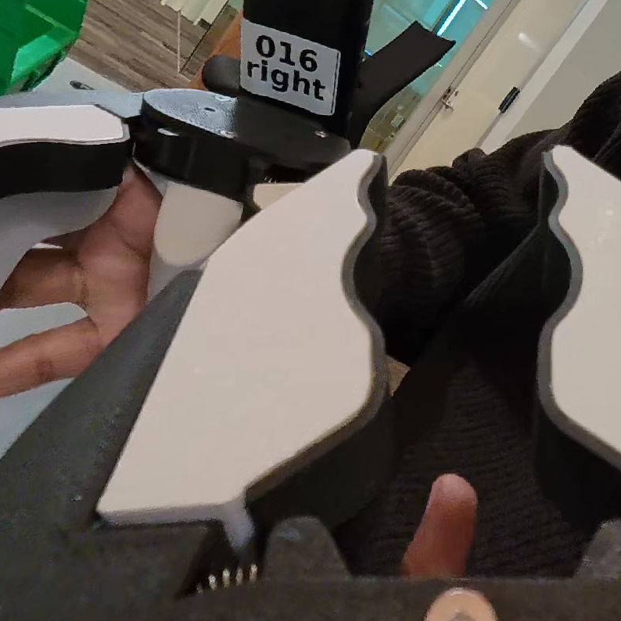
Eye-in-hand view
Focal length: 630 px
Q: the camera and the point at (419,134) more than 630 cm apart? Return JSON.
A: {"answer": false}
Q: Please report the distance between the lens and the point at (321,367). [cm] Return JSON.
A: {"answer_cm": 8.2}
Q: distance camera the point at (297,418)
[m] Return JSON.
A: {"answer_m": 0.077}
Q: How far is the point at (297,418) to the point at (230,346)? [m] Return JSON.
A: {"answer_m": 0.015}
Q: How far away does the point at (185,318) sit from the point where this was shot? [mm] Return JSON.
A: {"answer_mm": 93}
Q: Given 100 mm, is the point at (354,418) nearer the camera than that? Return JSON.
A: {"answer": true}
